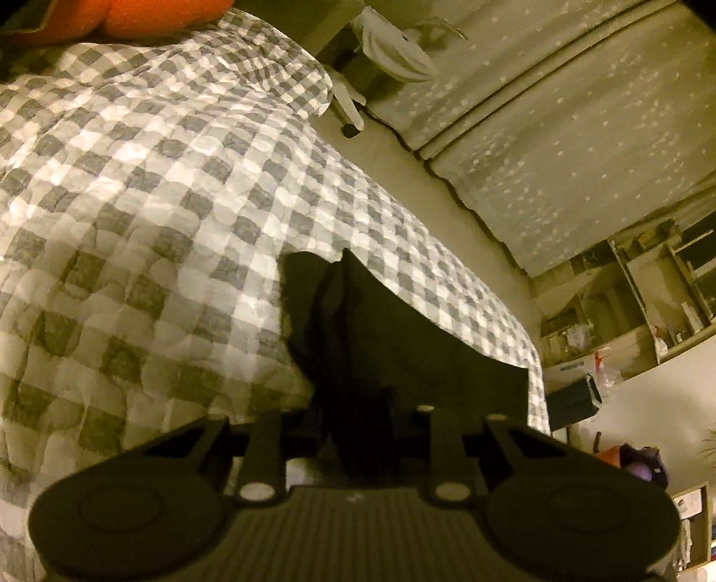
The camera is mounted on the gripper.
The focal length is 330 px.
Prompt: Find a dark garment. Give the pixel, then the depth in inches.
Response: (x=402, y=340), 7.1 in

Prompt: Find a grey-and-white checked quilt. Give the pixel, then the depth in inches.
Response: (x=148, y=188), 5.6 in

